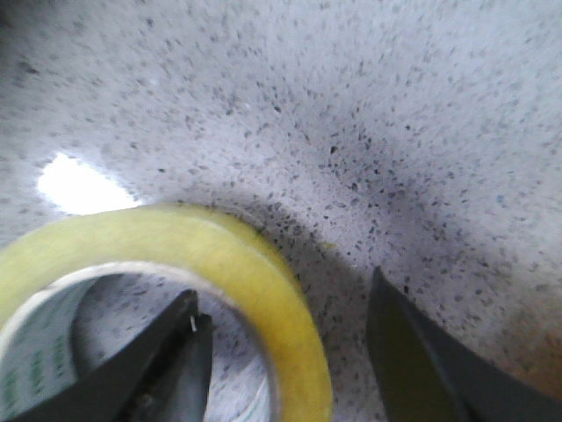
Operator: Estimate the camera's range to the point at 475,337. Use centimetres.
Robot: 17.1 cm
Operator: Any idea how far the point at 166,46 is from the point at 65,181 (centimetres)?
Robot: 6.3 cm
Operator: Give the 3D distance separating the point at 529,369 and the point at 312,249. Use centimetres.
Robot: 9.9 cm
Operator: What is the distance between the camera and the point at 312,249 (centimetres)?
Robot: 16.7 cm
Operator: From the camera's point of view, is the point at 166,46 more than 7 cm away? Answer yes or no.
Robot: yes
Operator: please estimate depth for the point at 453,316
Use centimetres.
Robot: 17.0 cm
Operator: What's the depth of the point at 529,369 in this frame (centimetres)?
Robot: 17.2 cm
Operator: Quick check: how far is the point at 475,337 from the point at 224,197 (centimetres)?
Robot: 11.2 cm
